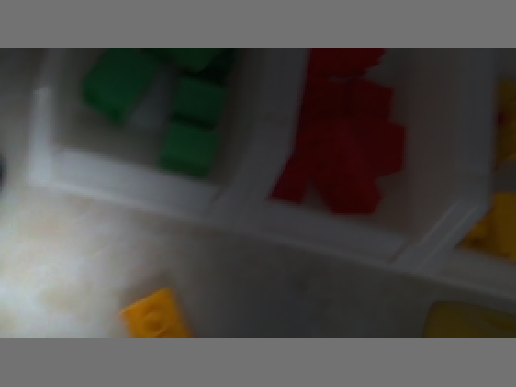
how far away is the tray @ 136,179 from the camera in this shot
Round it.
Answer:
25 cm
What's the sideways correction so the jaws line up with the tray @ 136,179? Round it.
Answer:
left by 3 cm
